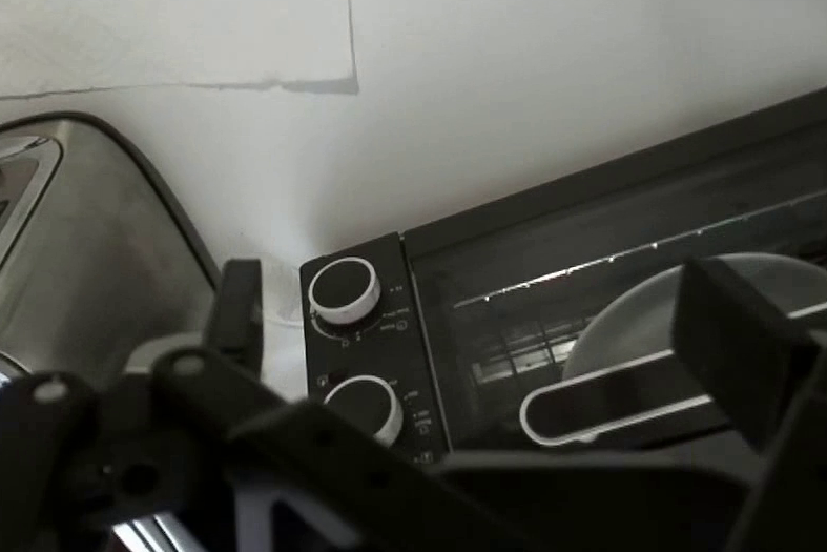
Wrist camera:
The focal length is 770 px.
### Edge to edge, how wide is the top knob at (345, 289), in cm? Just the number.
4.1

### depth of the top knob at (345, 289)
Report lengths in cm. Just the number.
44.9

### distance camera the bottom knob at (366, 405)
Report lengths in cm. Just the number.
38.6

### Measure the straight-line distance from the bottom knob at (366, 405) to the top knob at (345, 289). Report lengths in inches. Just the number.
3.2

